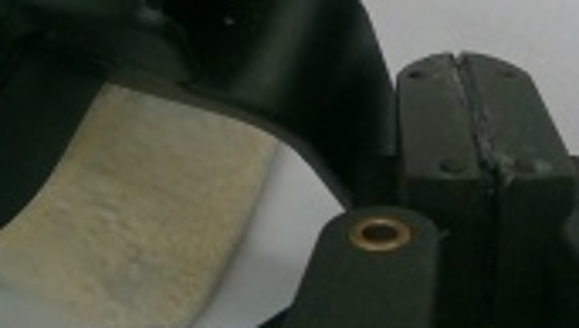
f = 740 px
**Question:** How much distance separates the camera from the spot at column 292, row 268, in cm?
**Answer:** 14.3 centimetres

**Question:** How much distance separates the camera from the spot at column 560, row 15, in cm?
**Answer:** 15.2 centimetres

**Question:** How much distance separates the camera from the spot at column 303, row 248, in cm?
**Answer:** 14.5 centimetres

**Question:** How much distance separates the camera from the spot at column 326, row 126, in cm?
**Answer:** 8.1 centimetres

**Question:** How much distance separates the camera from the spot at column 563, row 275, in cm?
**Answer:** 7.2 centimetres

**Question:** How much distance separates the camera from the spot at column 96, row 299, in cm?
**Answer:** 15.0 centimetres

